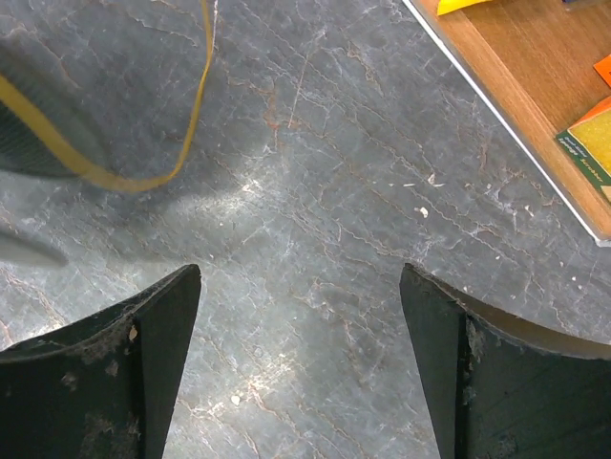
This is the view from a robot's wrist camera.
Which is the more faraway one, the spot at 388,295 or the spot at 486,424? the spot at 388,295
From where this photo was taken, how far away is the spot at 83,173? approximately 0.306 m
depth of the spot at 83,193 approximately 0.306 m
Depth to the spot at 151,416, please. approximately 0.102 m
